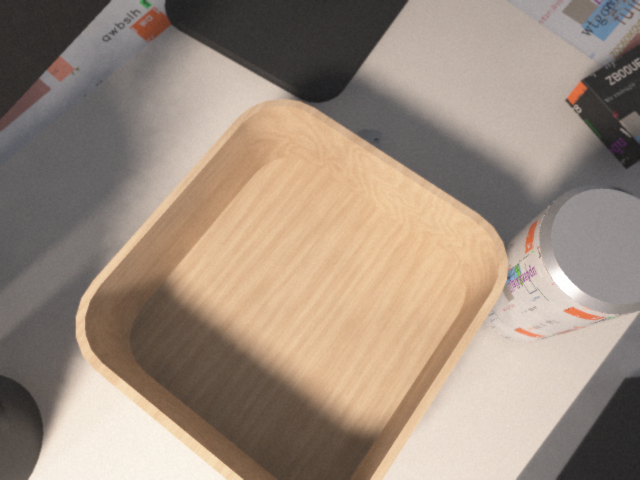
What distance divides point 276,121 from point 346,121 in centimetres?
8.3

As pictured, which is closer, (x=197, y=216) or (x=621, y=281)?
(x=621, y=281)

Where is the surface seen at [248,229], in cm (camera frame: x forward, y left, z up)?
(38.1, 5.2, 0.8)

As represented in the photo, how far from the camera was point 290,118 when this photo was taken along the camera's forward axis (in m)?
0.34

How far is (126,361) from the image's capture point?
0.33 m

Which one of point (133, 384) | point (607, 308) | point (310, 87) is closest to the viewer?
point (607, 308)

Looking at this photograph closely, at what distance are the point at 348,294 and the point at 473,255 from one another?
0.09 m

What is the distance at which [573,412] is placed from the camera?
1.06 metres

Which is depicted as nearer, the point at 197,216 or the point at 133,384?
the point at 133,384

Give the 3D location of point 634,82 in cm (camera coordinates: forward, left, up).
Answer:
(38.8, -23.1, 11.6)

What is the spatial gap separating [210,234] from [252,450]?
0.15 meters

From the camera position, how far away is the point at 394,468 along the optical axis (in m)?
0.34

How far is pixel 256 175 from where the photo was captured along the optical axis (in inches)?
15.50

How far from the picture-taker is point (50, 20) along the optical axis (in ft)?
0.79

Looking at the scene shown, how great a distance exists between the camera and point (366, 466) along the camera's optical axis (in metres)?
0.30

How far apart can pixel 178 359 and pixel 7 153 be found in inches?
8.32

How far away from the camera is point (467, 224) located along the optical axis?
316 millimetres

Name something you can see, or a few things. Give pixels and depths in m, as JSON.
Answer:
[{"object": "can", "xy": [572, 266], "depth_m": 0.250}]
